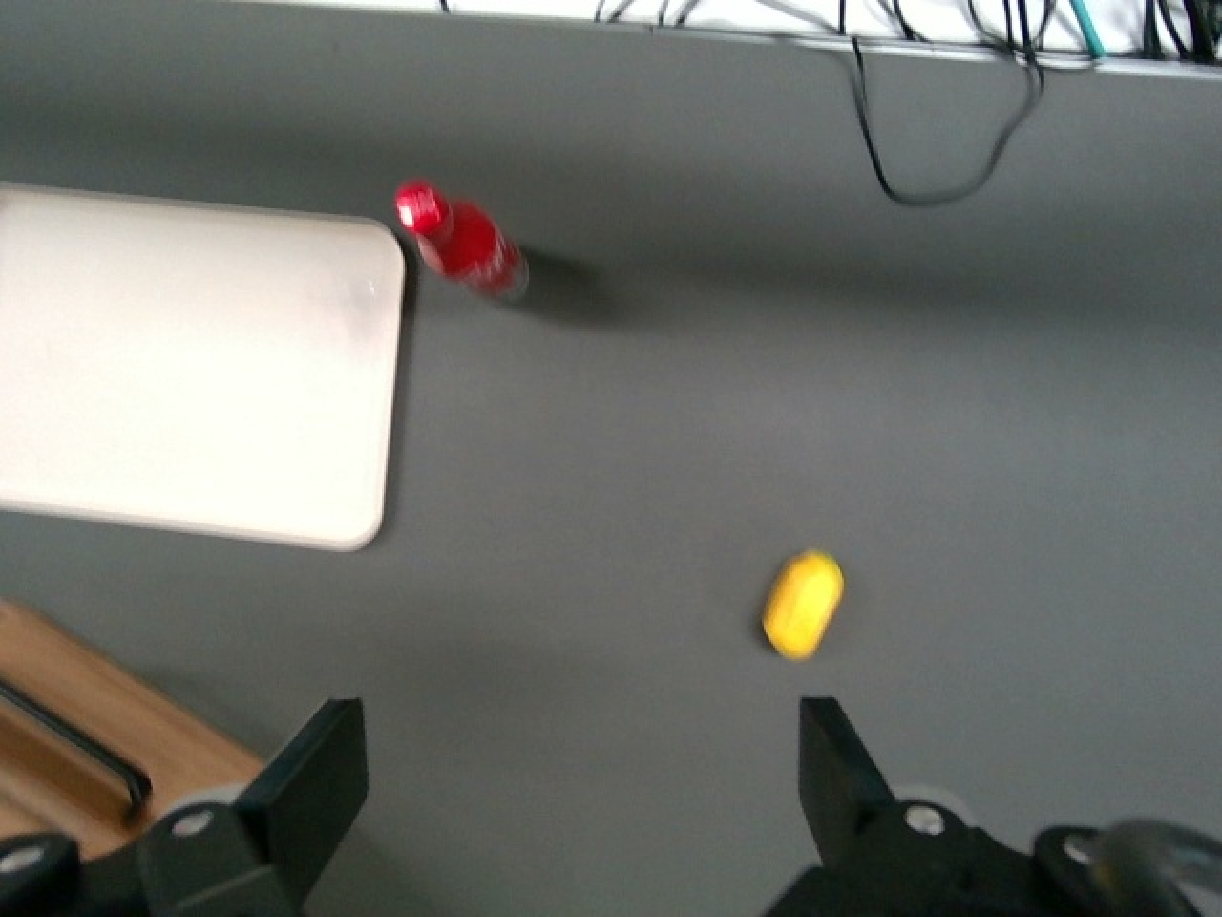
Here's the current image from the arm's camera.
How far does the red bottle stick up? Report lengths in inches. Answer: around 6.9 inches
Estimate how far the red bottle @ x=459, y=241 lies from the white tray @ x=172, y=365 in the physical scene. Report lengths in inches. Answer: around 12.6 inches
